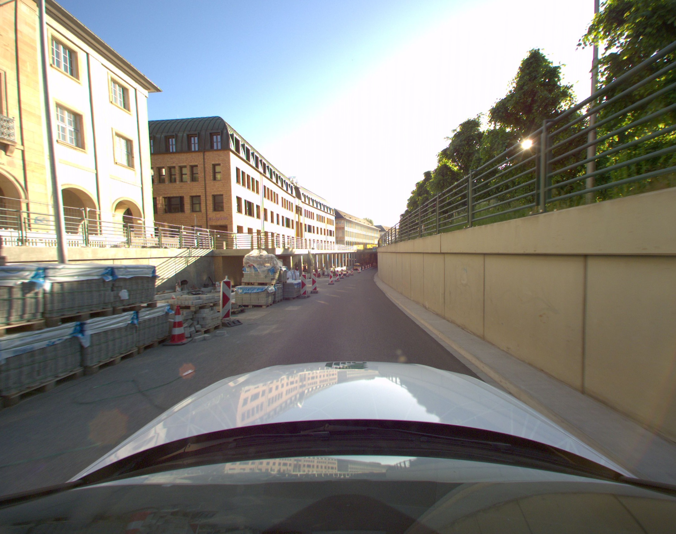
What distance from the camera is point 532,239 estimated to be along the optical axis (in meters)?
3.29

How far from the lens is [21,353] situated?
9.78ft

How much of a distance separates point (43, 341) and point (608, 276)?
6.44 meters

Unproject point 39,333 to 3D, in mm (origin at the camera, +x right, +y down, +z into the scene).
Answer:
(-3788, 843, 3159)

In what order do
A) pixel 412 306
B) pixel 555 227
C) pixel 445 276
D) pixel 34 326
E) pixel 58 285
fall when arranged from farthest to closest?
pixel 412 306, pixel 445 276, pixel 58 285, pixel 34 326, pixel 555 227

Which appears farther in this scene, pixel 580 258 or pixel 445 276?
pixel 445 276

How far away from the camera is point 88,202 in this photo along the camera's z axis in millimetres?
15839

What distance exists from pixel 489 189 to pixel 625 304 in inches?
112

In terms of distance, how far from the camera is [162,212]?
32.5 m

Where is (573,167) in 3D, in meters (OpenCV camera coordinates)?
(2.61, -1.09, 2.85)

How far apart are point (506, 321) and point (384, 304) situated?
647cm

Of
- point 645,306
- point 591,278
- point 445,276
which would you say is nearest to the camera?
point 645,306

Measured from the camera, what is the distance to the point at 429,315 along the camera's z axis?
7.25 m

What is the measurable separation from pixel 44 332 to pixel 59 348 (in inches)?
11.1

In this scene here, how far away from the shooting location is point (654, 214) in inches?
77.8

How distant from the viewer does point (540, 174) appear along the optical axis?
3.34 meters

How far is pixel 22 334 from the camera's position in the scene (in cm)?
301

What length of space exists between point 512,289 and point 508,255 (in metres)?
0.52

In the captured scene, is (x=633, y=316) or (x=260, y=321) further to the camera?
(x=260, y=321)

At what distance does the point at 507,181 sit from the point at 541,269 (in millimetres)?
1587

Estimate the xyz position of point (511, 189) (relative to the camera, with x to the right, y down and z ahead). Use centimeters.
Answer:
(264, -117, 395)

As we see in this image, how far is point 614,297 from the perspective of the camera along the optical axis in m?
2.38

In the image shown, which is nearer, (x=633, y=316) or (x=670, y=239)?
(x=670, y=239)
